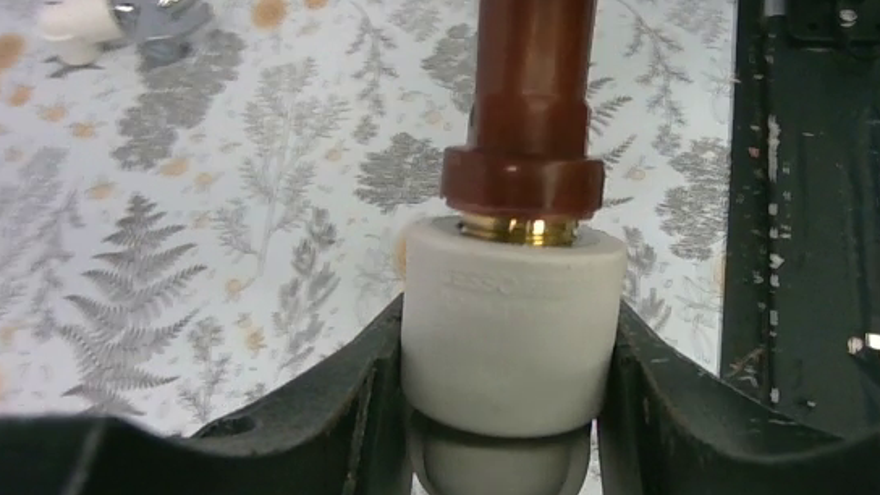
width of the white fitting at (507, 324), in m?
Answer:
Somewhere near 0.035 m.
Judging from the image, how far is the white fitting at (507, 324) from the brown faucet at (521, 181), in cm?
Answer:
About 2.3 cm apart.
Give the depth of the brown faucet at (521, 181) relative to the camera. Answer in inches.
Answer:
It's 4.0 in away.
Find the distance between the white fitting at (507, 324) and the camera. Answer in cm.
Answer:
It's 9.7 cm away.
